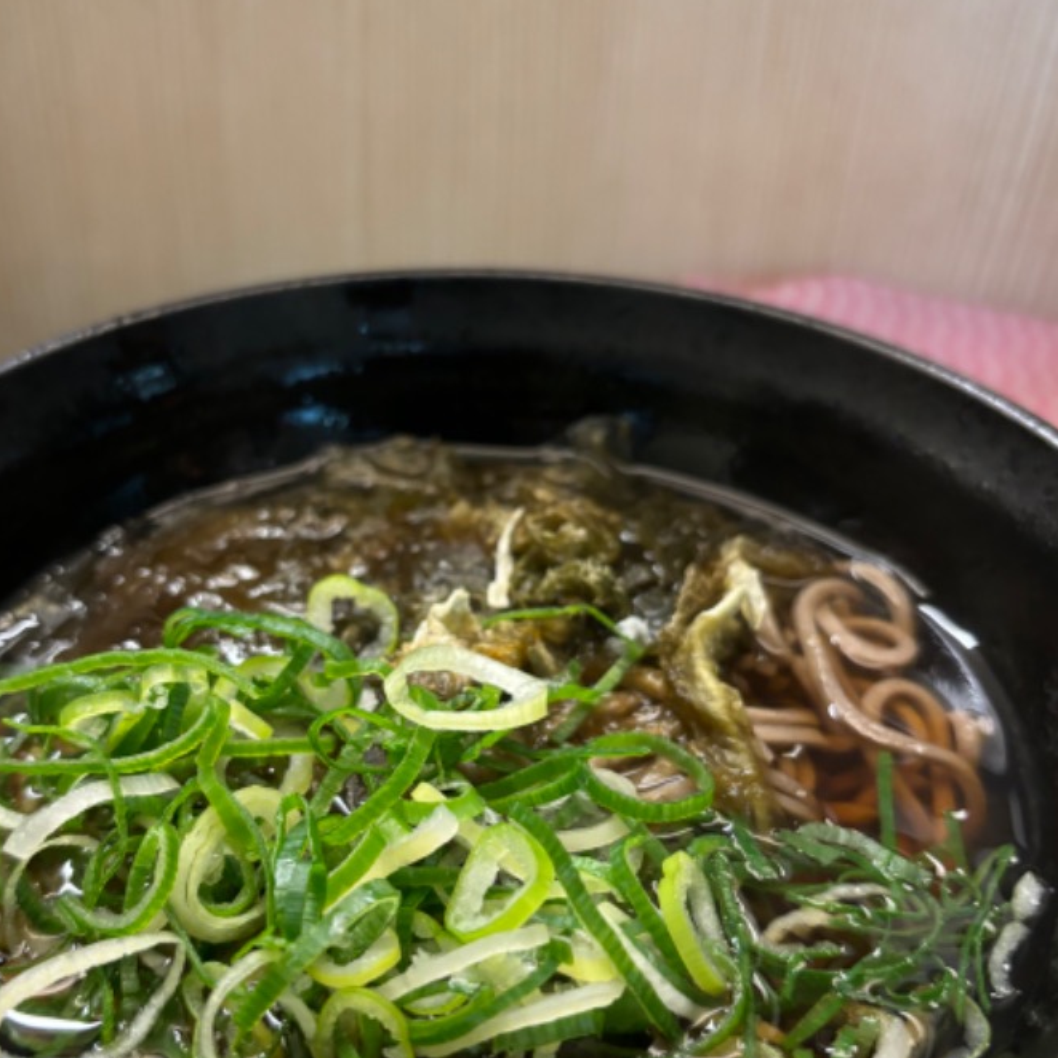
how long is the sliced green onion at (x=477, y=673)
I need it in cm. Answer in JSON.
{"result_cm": 2.2}

